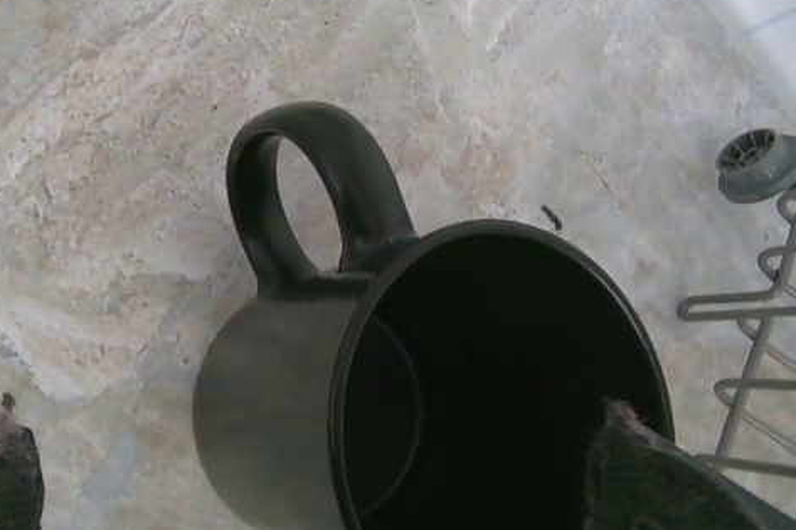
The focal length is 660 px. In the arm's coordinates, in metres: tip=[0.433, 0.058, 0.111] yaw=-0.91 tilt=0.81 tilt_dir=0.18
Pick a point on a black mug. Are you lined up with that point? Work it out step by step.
Black mug: pixel (446, 399)
Spot straight below the gripper: (158, 421)
Offset right in the picture ~ 0.083 m
Offset up in the picture ~ 0.005 m
Picture right, in the arm's axes = (cos(yaw), sin(yaw)) = (cos(-0.91), sin(-0.91)) = (0.614, -0.790)
Picture up, in the arm's axes = (-sin(yaw), cos(yaw)) = (0.790, 0.614)
Move = offset right * picture right + offset up * picture up = 0.083 * (0.614, -0.790) + 0.005 * (0.790, 0.614) = (0.055, -0.062) m
Target = tip + move = (0.433, 0.058) + (0.055, -0.062) = (0.488, -0.004) m
Length of the move = sqrt(0.055**2 + (-0.062)**2) = 0.083 m
Lined up (within 0.02 m)? 0.083 >= 0.02, so no
